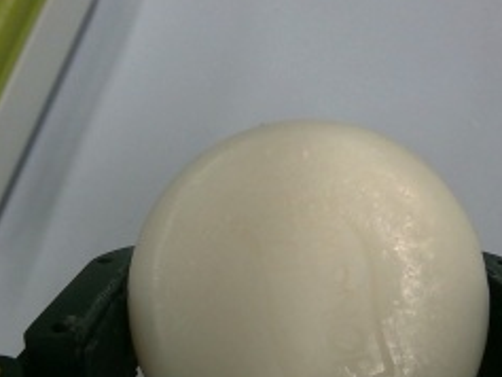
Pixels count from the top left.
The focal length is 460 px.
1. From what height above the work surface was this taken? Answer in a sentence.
The camera is at 14.8cm.
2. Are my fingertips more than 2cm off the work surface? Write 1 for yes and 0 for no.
1.
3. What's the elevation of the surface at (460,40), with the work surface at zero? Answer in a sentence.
Its height is 0.0cm.
